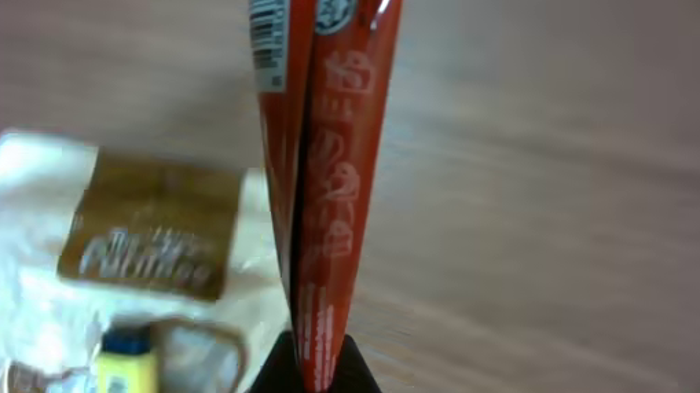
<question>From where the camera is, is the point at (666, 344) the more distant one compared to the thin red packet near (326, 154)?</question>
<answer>Yes.</answer>
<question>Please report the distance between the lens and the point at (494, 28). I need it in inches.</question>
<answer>Around 9 in.</answer>
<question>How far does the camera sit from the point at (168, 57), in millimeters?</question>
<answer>Around 201 mm.</answer>
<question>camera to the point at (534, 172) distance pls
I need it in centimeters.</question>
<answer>Around 24 cm.</answer>
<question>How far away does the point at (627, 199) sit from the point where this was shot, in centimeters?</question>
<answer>Around 25 cm.</answer>
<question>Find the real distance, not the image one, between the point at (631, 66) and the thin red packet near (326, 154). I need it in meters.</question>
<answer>Around 0.24 m.</answer>
